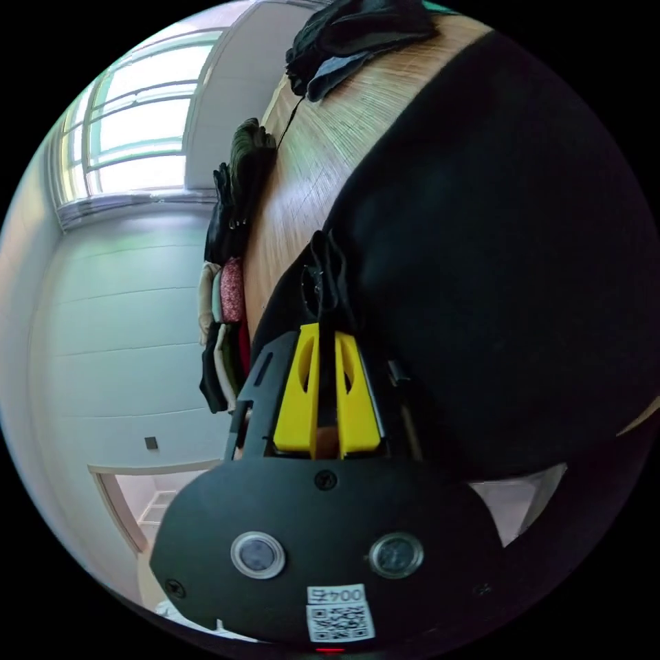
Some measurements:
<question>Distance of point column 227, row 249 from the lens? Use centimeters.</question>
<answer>85.4</answer>
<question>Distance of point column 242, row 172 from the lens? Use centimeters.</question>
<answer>48.4</answer>
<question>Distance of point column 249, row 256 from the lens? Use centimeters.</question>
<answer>80.2</answer>
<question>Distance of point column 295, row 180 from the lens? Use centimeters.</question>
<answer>36.4</answer>
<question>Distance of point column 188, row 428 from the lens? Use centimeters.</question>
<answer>134.2</answer>
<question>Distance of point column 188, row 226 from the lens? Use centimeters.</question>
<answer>186.5</answer>
